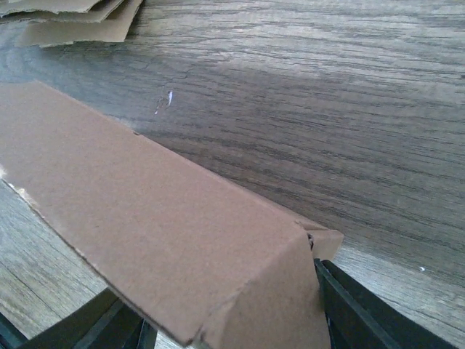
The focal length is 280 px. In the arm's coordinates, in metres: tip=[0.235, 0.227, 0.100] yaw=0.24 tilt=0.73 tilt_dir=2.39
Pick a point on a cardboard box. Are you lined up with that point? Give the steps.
Cardboard box: at (205, 257)
Where the gripper would land if lowered straight down: (235, 276)
Offset right in the picture ≈ 0.003 m
Offset up in the picture ≈ 0.009 m
Picture right, in the arm's axes = (cos(yaw), sin(yaw)) = (cos(0.24), sin(0.24)) = (0.971, 0.238)
Picture up, in the arm's axes = (-sin(yaw), cos(yaw)) = (-0.238, 0.971)
Move = offset right × picture right + offset up × picture up = 0.003 × (0.971, 0.238) + 0.009 × (-0.238, 0.971) = (0.001, 0.009) m
Target = tip + move = (0.235, 0.227) + (0.001, 0.009) = (0.236, 0.236) m
Length of the move = √(0.001² + 0.009²) = 0.009 m
Lined up (within 0.02 m)? 0.009 < 0.02, so yes
